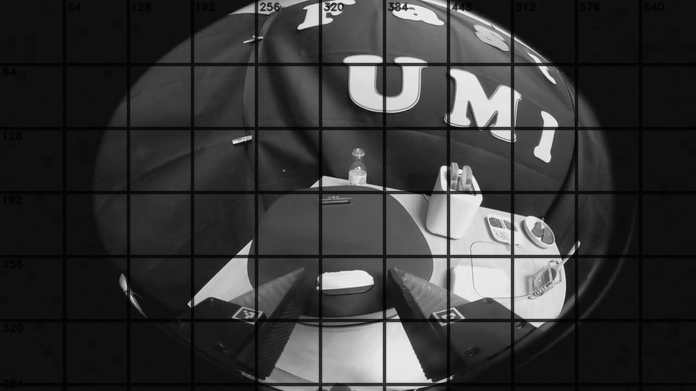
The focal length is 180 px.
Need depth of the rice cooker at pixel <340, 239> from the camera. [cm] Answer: around 19.9cm
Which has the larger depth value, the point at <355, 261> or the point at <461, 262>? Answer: the point at <461, 262>
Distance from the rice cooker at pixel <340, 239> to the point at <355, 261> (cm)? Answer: around 3.8cm
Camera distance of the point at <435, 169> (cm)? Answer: around 63.4cm
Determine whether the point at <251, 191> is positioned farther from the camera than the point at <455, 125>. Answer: yes
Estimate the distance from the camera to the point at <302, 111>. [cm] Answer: around 64.0cm
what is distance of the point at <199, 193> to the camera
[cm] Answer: around 53.0cm
